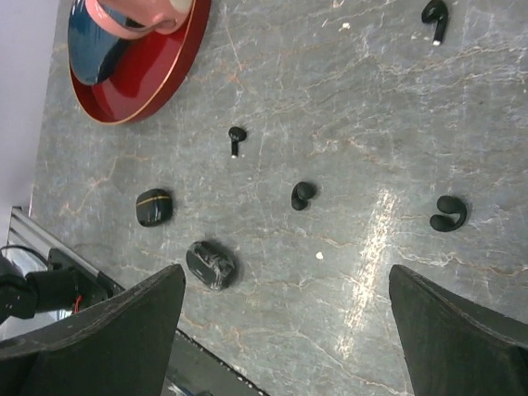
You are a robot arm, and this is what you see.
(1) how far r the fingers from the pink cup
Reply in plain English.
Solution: The pink cup is located 38.5 cm from the end effector's fingertips.
